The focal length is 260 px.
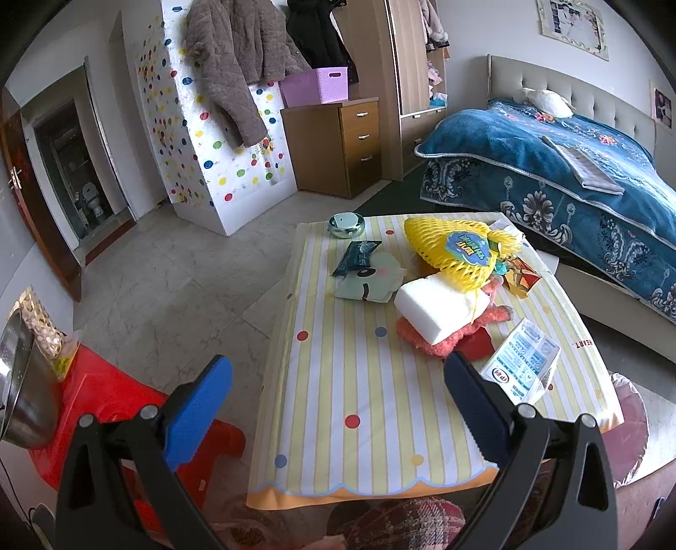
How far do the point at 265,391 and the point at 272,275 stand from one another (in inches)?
33.58

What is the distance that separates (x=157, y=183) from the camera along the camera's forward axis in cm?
214.8

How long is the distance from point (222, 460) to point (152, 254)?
146.0 centimetres

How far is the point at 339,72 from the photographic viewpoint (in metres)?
1.111

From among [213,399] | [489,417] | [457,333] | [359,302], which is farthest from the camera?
[359,302]

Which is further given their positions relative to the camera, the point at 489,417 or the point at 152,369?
the point at 152,369

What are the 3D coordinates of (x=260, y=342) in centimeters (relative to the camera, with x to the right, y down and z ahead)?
(-26.4, 19.4, 86.2)

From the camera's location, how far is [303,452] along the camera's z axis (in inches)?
8.55

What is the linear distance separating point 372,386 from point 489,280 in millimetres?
225

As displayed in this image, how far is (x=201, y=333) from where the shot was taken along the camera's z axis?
3.009 ft

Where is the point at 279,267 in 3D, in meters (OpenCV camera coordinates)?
(-0.258, -0.084, 1.141)

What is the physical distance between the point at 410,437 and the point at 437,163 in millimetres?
661

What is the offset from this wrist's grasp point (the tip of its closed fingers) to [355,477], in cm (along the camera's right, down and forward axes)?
(1.7, 14.2, 6.2)

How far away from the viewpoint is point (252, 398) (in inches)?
28.04

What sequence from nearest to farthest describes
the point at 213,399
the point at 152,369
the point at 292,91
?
the point at 213,399 < the point at 152,369 < the point at 292,91

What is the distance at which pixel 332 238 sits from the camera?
477mm

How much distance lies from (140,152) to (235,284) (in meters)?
2.191

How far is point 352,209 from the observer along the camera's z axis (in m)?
1.423

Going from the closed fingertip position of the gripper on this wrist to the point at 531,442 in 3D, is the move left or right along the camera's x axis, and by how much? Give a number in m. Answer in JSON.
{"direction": "right", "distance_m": 0.054}

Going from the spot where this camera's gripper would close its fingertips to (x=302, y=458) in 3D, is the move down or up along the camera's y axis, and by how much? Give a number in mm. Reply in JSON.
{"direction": "down", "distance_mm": 133}

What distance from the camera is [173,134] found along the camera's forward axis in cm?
104.9

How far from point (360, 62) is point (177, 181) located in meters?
1.393

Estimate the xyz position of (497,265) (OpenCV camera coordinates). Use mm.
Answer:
(248, -32, 348)

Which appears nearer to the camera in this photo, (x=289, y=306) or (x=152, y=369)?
(x=289, y=306)

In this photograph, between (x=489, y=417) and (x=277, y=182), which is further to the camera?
(x=277, y=182)

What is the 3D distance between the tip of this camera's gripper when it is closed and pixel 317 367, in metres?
0.170

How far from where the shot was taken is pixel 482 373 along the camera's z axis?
209 mm
